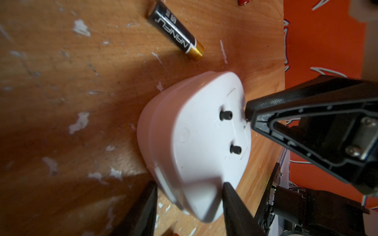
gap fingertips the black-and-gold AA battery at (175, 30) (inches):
4.2
